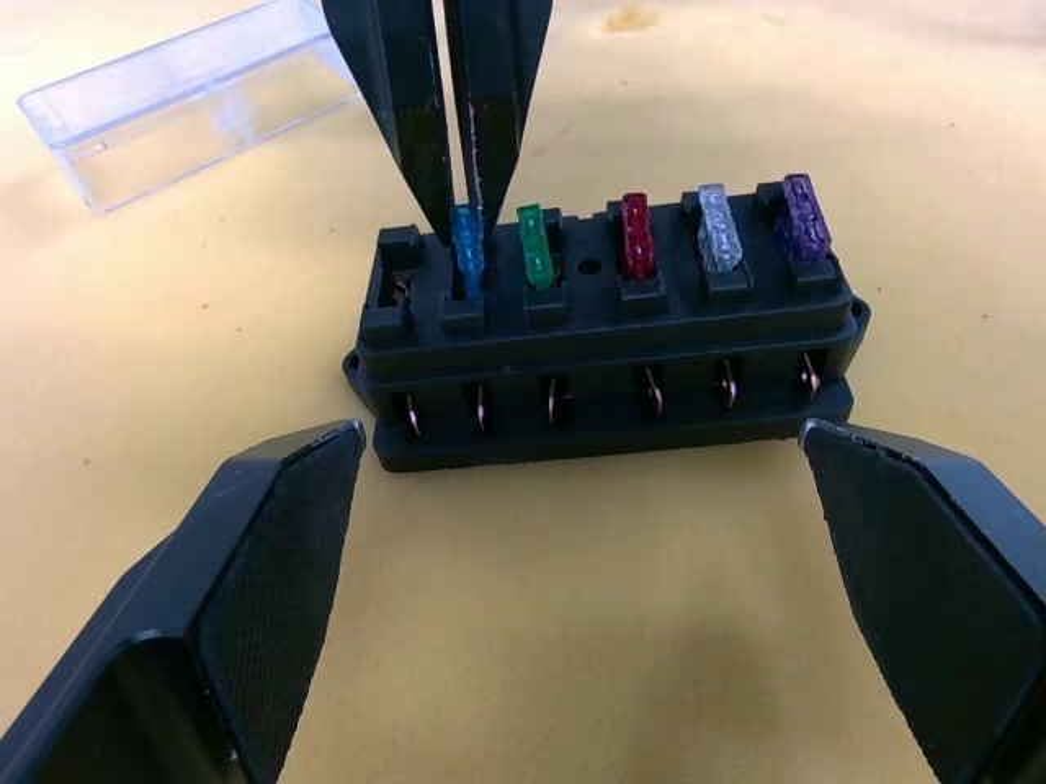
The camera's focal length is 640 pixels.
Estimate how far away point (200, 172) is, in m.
0.200
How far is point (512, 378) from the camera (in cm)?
12.3
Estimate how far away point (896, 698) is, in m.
0.078
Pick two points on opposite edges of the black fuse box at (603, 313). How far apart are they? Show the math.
Real size ≈ 4.8 cm
Edges: (592, 217), (619, 451)
Size in pixels = √((619 - 592)² + (451 - 217)²) = 236 px
